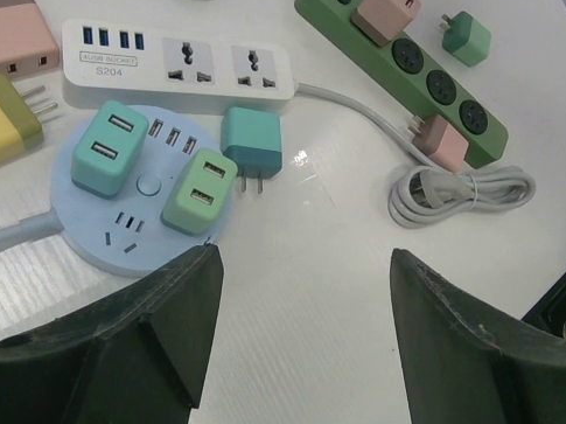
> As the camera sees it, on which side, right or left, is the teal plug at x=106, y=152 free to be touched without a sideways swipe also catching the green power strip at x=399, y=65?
left
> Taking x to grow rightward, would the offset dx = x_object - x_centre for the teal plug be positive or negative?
negative
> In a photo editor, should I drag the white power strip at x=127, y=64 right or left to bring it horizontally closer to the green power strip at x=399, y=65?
right
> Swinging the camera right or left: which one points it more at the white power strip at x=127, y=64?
left
